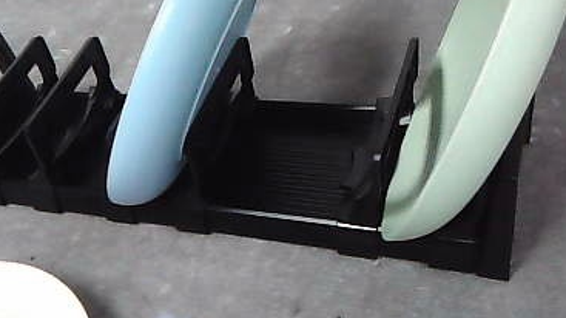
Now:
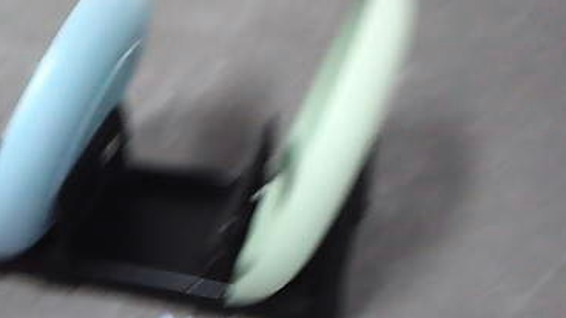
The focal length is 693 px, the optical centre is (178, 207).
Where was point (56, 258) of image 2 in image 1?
[190, 202]
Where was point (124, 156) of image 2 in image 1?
[250, 93]
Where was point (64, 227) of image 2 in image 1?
[199, 169]
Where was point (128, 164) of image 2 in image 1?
[255, 101]
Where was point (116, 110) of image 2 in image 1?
[239, 45]
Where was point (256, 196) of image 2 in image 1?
[403, 126]
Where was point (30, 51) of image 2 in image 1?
out of view
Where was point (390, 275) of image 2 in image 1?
out of view
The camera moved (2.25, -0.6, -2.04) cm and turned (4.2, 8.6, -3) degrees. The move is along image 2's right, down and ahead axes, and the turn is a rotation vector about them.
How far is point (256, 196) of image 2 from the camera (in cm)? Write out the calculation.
Same point in image 1: (403, 126)
Lens distortion: small
Corrected for the turn = (403, 126) rotated by (-4.2, -8.6, 3) degrees = (294, 188)
Disparity in x = 294 - 256 = 38 px
Pixels from centre = 294 - 178 = 116 px
Depth = (focal length × move right - pixels from centre × move ahead) / disparity = (693 × 2.25 - 116 × (-2.04)) / 38 = (1559.25 - (-236.64)) / 38 = 1795.89 / 38 = 47.3 cm
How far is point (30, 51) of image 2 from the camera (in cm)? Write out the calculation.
Same point in image 1: out of view, so can't triangulate
Depth ≈ 71.3 cm
